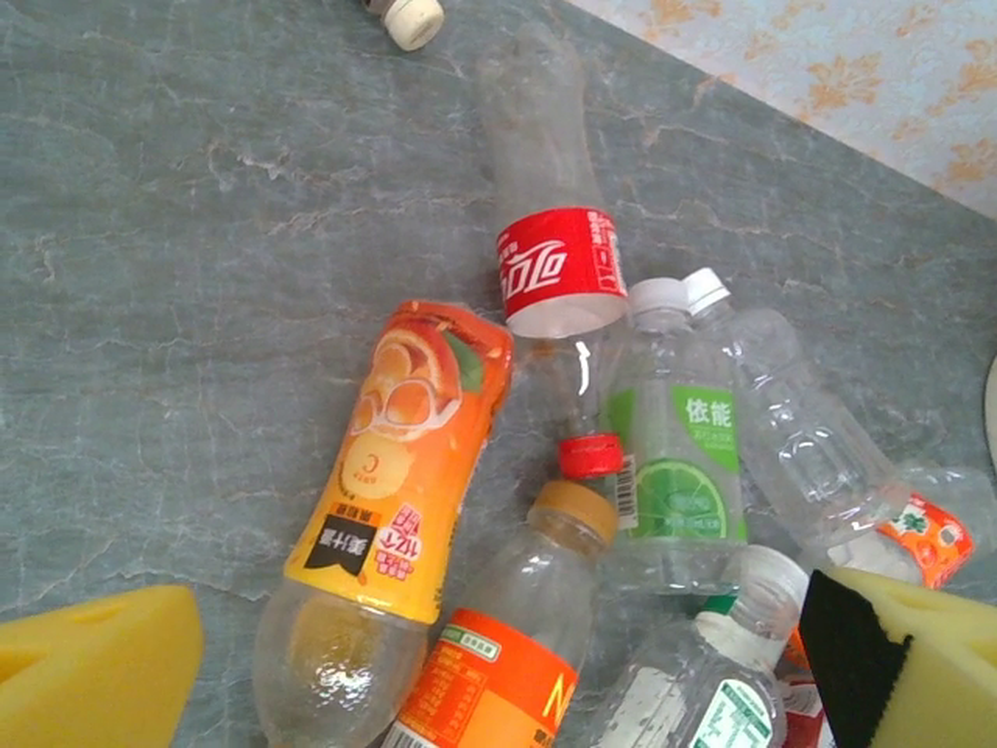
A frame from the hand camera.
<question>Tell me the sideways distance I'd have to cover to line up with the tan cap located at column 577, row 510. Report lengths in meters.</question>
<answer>right: 0.035 meters</answer>
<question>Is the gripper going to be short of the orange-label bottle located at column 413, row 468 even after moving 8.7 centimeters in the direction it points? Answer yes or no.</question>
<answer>yes</answer>
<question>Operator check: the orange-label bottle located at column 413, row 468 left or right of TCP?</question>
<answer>left</answer>
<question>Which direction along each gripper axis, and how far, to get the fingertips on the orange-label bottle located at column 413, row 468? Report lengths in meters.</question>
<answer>left: 0.033 meters / down: 0.061 meters / forward: 0.125 meters</answer>
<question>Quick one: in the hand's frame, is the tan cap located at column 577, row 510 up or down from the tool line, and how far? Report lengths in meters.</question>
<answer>down: 0.100 meters</answer>
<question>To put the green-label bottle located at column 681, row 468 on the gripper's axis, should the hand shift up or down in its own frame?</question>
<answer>down</answer>
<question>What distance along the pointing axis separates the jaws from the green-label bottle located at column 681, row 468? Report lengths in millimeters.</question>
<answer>166 millimeters</answer>
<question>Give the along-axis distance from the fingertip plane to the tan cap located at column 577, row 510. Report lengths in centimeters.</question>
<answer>15.0 centimeters</answer>
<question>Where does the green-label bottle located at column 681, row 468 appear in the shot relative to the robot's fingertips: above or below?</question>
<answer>above</answer>
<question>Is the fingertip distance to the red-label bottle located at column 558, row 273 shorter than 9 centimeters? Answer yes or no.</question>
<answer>no</answer>
